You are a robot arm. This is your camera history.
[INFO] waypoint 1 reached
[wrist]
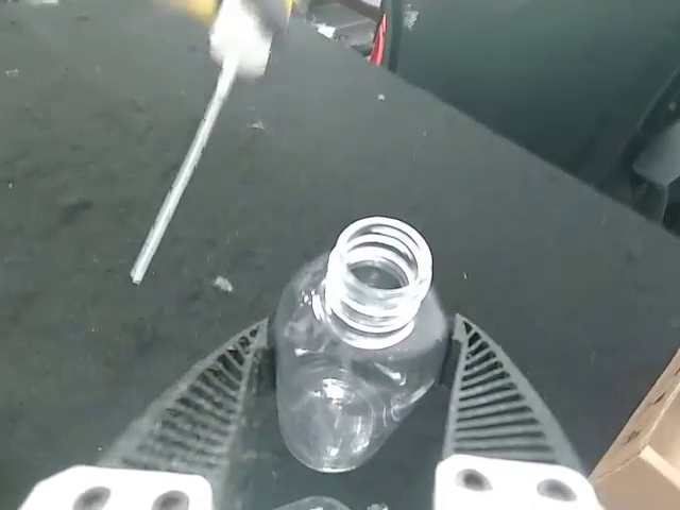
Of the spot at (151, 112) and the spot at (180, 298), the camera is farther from the spot at (151, 112).
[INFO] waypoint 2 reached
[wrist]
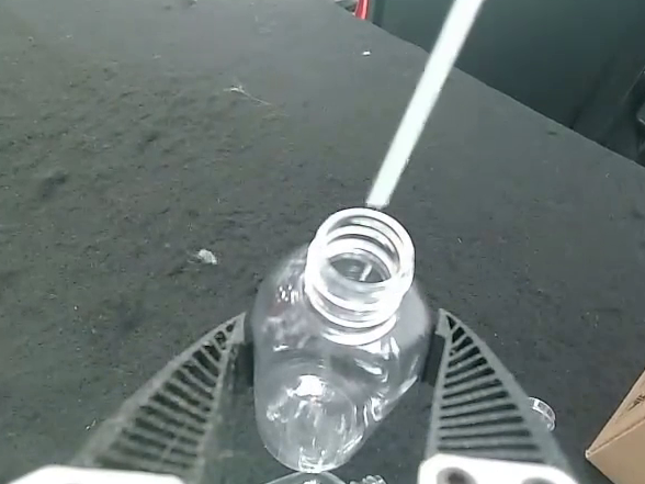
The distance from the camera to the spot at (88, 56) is 394 mm.
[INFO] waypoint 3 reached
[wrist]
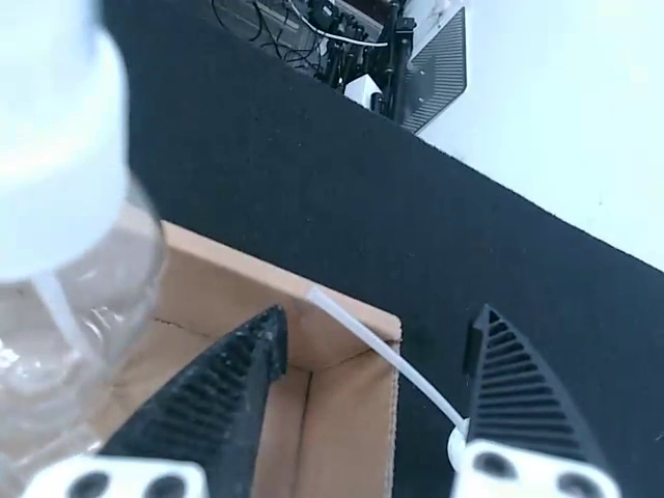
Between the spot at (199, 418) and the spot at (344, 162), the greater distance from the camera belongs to the spot at (344, 162).
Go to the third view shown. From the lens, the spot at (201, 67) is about 184 mm away.
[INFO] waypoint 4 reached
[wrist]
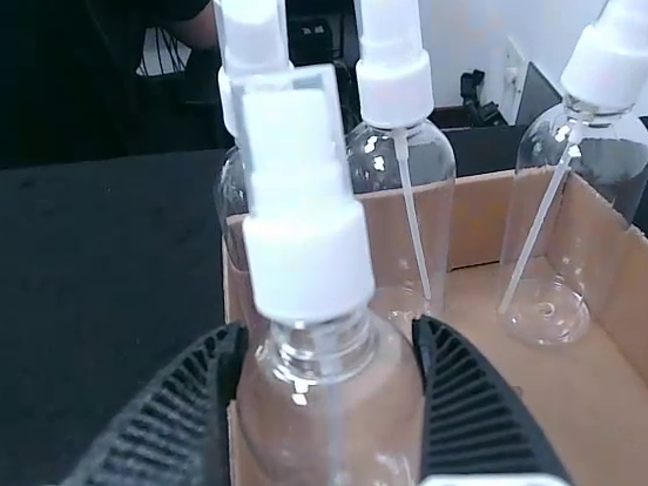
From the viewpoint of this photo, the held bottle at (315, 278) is 97 mm away.
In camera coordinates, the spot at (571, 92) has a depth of 167 mm.
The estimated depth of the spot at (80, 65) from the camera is 609 mm.
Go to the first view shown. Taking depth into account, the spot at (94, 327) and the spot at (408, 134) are 286 mm apart.
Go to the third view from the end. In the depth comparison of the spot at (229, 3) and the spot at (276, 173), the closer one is the spot at (276, 173).
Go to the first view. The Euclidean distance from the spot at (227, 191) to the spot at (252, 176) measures 23 mm.
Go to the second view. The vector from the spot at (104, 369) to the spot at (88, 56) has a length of 270 mm.
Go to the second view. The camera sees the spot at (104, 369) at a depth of 243 mm.
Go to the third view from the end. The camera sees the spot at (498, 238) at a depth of 321 mm.
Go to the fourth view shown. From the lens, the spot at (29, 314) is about 266 mm away.
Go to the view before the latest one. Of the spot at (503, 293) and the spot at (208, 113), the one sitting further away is the spot at (503, 293).
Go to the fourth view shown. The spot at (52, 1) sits 558 mm from the camera.
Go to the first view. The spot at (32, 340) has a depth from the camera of 252 mm.
